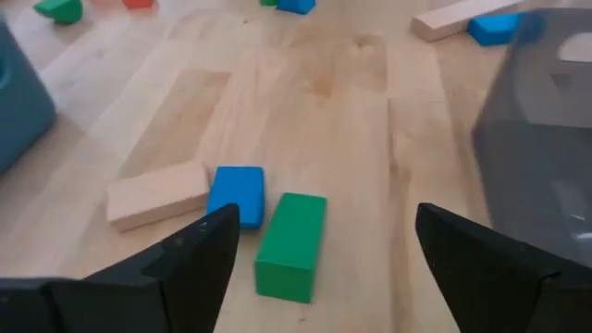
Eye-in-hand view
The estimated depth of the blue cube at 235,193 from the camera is 17.1 cm.
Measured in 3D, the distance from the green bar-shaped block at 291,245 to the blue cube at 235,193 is 4.5 cm.
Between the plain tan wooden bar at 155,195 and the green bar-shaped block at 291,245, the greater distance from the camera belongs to the plain tan wooden bar.
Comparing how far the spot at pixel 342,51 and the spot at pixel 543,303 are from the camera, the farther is the spot at pixel 342,51.
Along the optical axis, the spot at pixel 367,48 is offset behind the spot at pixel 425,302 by 14.2 cm.
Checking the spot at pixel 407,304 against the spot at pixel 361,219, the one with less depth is the spot at pixel 407,304.
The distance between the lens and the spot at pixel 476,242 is 7.5 cm.
